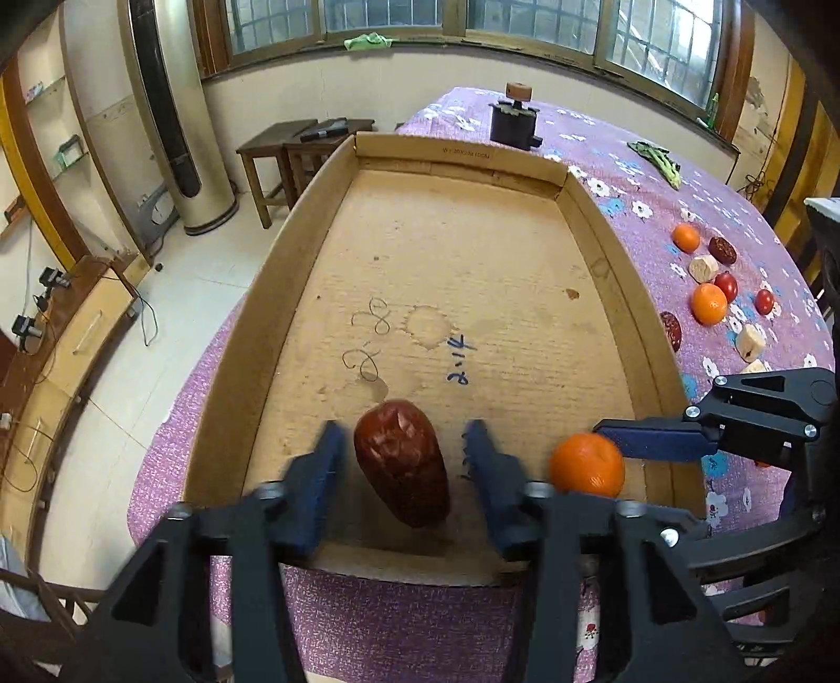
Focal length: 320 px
Prompt: Find the true width of the wrinkled red date at 401,467. Use mm.
Response: approx. 26 mm

Prompt: I'd like to know which is nearer the camera: the black holder at 515,123 or the cardboard tray at 326,174.
Response: the cardboard tray

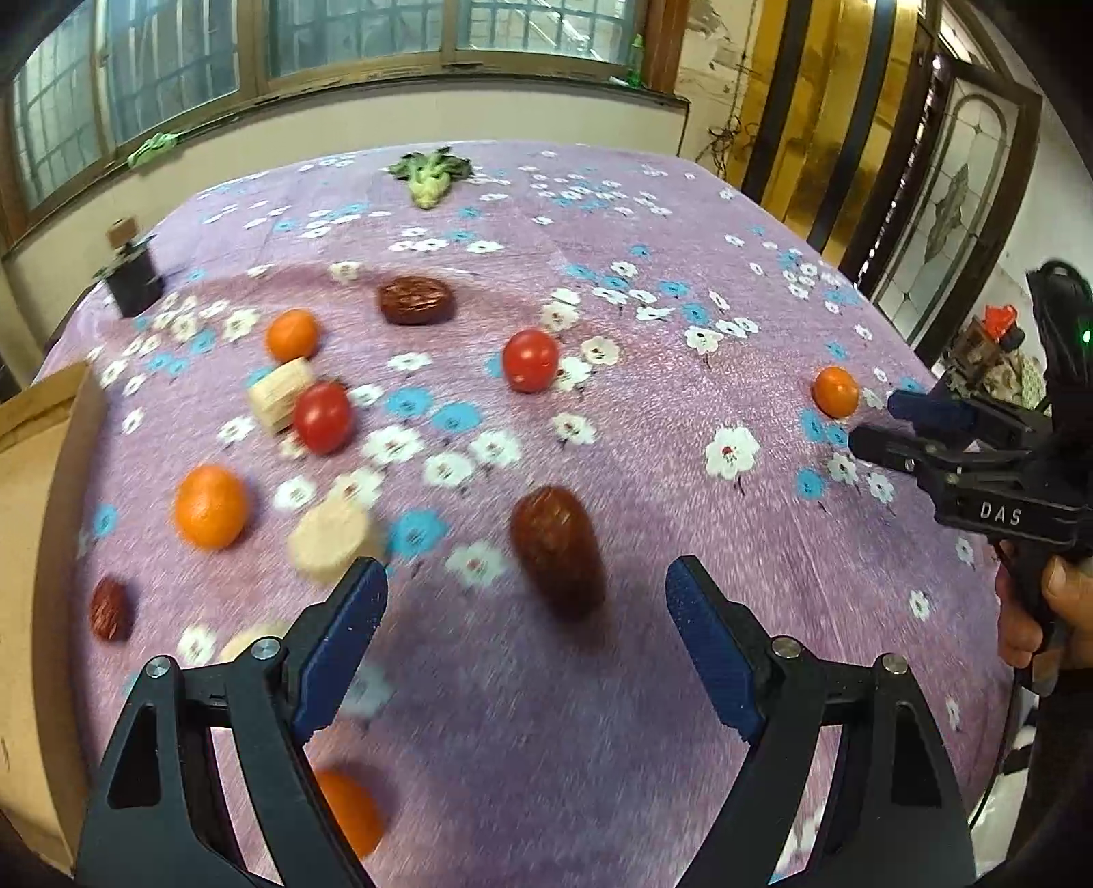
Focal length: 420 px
Prompt: I'd like to know which is nearer the camera: the purple flowered cloth at 649,226 or the large brown date at 557,550.
Response: the large brown date

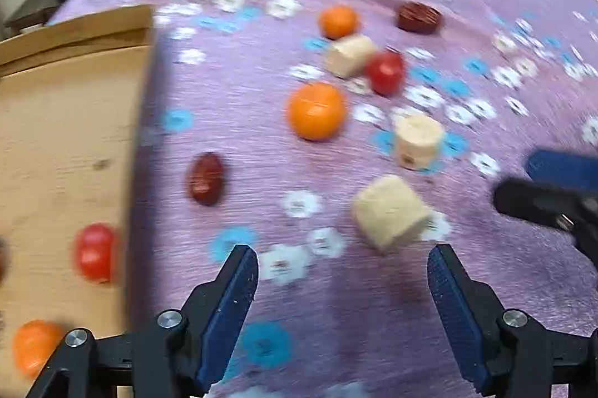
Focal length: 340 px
Prompt: I'd like to know which is nearer the camera: the pale cut chunk at 393,212 or the red tomato at 387,71.
Response: the pale cut chunk

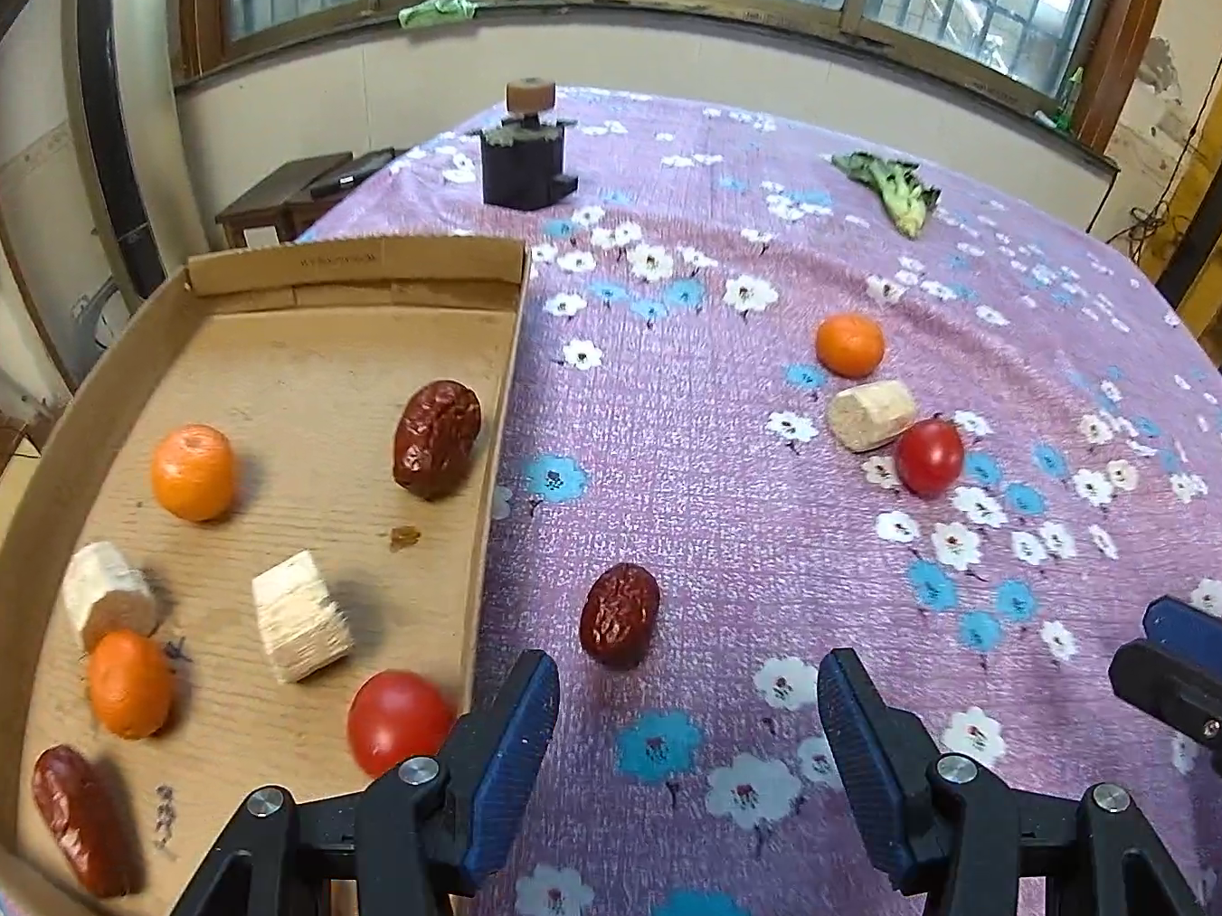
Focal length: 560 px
Prompt: I'd like to know which is nearer the camera: the pale chunk at 871,416 or the loose red date at 619,617.
Response: the loose red date

